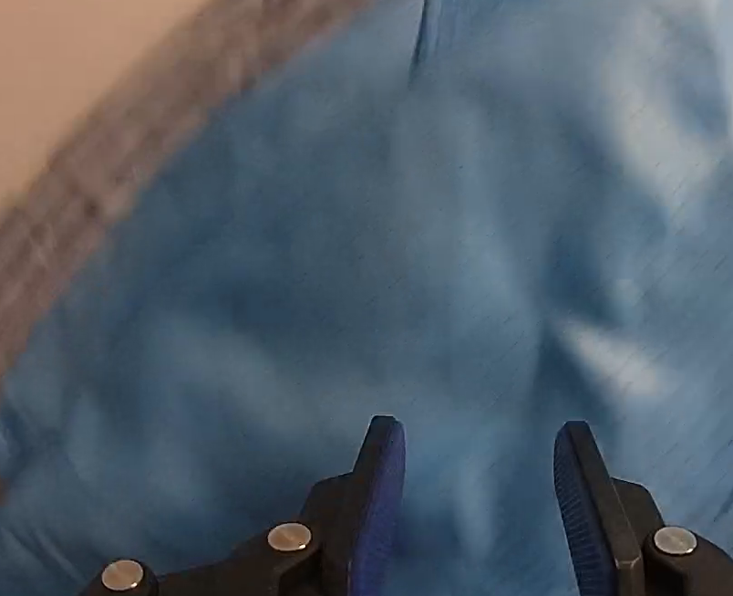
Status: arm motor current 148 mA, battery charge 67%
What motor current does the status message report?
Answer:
148 mA
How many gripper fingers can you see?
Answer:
There are two gripper fingers in view.
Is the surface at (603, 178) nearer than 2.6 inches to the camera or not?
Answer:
nope
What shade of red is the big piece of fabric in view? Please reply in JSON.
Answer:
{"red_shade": null, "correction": "The big piece of fabric is blue, not red."}
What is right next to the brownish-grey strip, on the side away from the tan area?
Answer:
The blue fabric
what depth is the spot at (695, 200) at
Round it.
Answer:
6 inches
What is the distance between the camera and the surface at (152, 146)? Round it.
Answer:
10 inches
